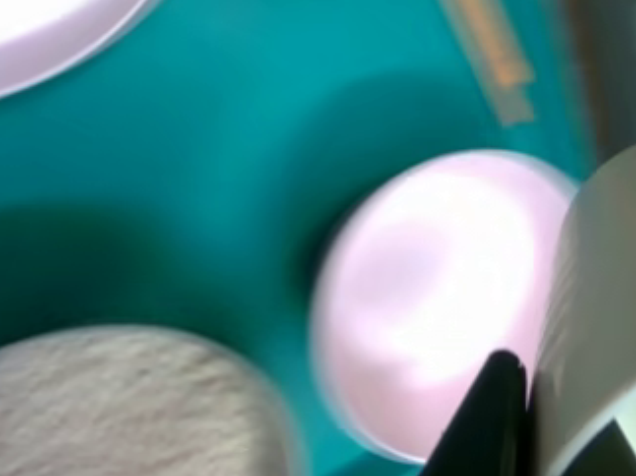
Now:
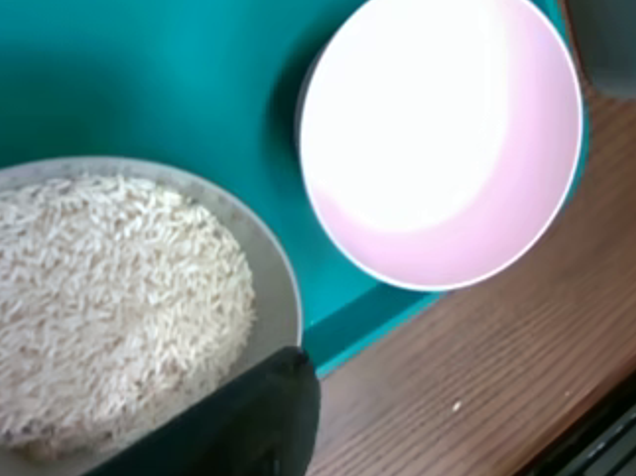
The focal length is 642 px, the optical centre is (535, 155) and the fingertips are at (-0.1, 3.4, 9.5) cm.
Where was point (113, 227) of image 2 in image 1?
[125, 382]
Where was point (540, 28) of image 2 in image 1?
[559, 207]
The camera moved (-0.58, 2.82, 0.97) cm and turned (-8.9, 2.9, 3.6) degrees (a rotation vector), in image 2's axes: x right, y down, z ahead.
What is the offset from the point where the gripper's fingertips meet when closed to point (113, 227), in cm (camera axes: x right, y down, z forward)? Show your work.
Match in image 1: (125, 382)
Lens distortion: small
Corrected for the turn = (125, 382) rotated by (8.9, -2.9, -3.6) degrees = (110, 306)
Disparity in y = 306 − 227 = 79 px
Pixels from centre = 306 − 155 = 151 px
Depth = (focal length × move down − pixels from centre × move ahead) ÷ disparity = (642 × 2.82 − 151 × 0.97) ÷ 79 = (1810.44 − 146.47) ÷ 79 = 1663.97 ÷ 79 = 21.1 cm
Right of the camera ≈ -14.1 cm
Down from the camera ≈ 2.4 cm
From the fingertips = (right, down, depth) − fingertips = (-14.1, 2.4, 21.1) − (-0.1, 3.4, 9.5) = (-14.0, -1.0, 11.6) cm
Between the fingers? no
